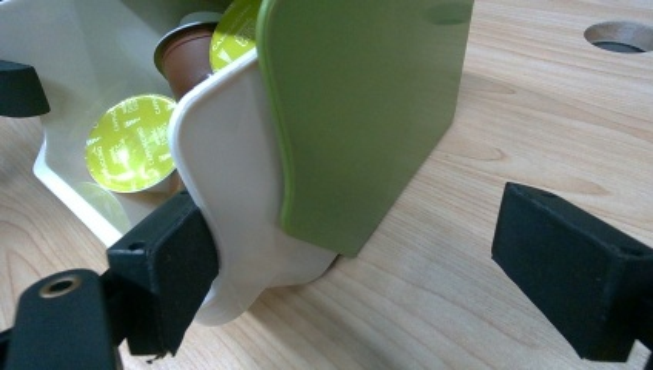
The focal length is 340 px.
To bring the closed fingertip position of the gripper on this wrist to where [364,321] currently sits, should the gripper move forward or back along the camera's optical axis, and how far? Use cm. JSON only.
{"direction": "forward", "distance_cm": 3.5}

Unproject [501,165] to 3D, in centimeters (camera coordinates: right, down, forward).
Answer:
(10.0, -1.1, 19.1)

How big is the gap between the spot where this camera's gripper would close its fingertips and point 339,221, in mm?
23

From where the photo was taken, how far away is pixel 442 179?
0.191 meters

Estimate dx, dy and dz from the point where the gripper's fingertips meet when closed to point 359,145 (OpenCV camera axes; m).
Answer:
(0.003, -0.021, 0.010)

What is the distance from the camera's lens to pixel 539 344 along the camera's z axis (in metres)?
0.131

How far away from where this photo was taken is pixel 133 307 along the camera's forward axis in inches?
2.29

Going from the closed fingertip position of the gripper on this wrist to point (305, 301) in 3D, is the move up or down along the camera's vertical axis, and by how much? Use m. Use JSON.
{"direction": "down", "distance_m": 0.048}

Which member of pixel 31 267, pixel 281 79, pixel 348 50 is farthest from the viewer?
pixel 31 267

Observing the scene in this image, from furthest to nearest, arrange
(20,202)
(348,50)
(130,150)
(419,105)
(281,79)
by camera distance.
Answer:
1. (20,202)
2. (419,105)
3. (130,150)
4. (348,50)
5. (281,79)

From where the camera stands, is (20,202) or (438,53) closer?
(438,53)

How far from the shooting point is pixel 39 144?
27.7 centimetres

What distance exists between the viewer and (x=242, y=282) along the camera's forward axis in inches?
3.76

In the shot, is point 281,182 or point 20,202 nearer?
point 281,182

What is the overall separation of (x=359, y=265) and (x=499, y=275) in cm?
6.4

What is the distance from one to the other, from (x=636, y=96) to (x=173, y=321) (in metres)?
0.281

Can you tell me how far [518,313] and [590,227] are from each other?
0.284 ft

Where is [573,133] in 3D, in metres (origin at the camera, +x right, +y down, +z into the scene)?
(0.148, -0.031, 0.199)

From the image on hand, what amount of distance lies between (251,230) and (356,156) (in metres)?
0.053

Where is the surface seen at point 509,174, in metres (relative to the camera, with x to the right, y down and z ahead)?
(0.102, -0.005, 0.186)

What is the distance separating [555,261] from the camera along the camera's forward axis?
0.246ft

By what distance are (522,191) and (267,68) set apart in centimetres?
7.0

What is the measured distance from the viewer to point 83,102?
155mm

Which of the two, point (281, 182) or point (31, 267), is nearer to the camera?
point (281, 182)

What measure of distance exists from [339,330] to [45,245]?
0.620 feet

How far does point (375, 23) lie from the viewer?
101mm

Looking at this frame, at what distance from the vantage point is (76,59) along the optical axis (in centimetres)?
14.6
